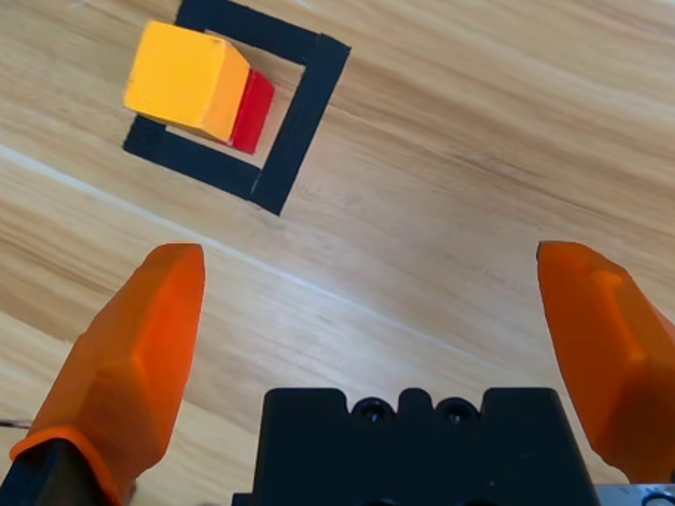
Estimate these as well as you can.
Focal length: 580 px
In this photo, does pixel (368, 431) lie less than 5.5 centimeters from the point the shot was taken from?
A) No B) Yes
A

Between pixel (368, 431) and pixel (582, 47), how far is it?
A) 13.4 centimeters B) 29.0 centimeters
B

What's the camera depth reading for pixel (328, 36)?
A) 15.5 centimeters B) 7.5 centimeters C) 31.9 centimeters D) 3.7 centimeters
C

Of pixel (248, 137) and pixel (672, 393), which sits deeper in the scene?
A) pixel (248, 137) B) pixel (672, 393)
A

